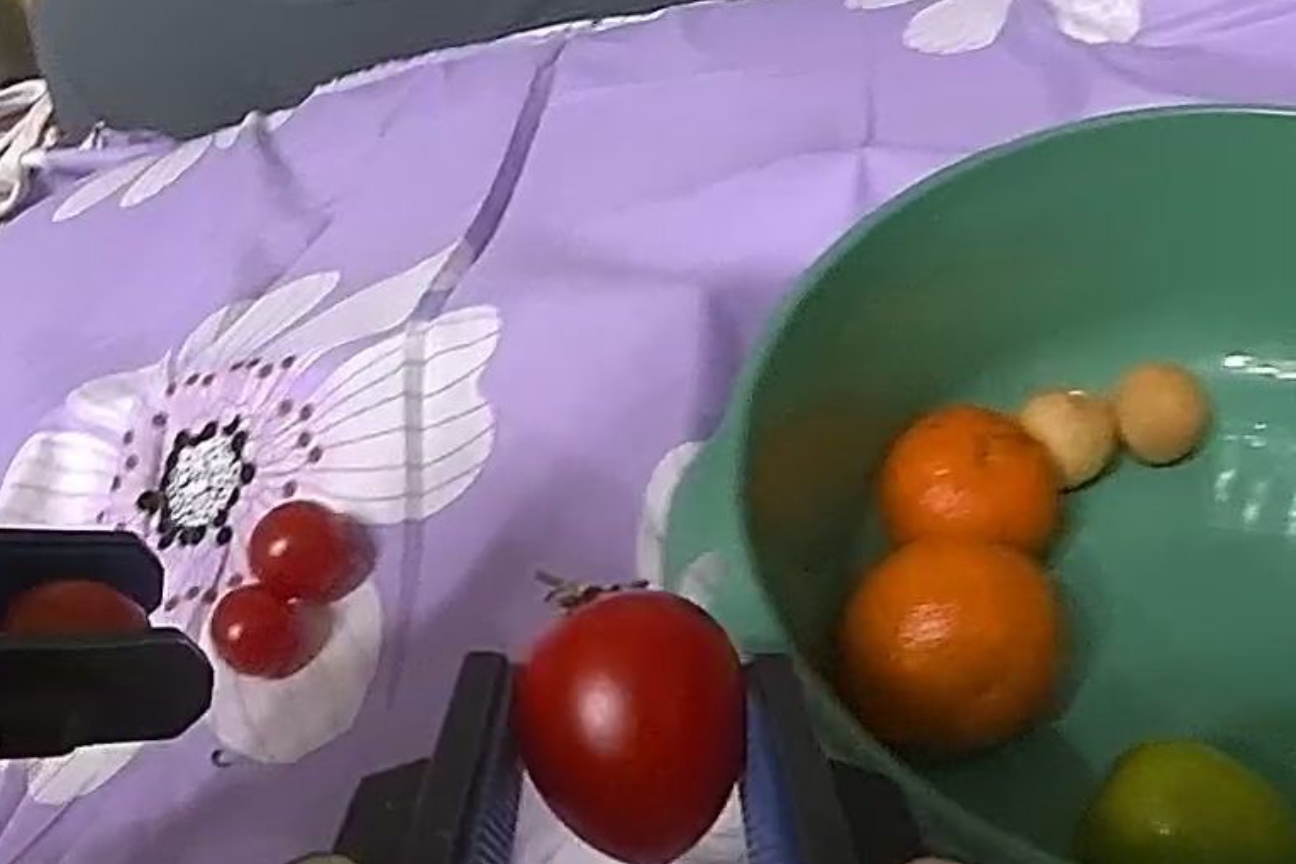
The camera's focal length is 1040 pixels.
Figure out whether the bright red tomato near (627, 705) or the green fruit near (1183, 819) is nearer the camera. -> The bright red tomato is closest.
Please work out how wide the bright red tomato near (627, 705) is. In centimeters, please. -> Close to 2.7 centimeters.
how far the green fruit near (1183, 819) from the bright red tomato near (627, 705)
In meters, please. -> Around 0.111 meters.
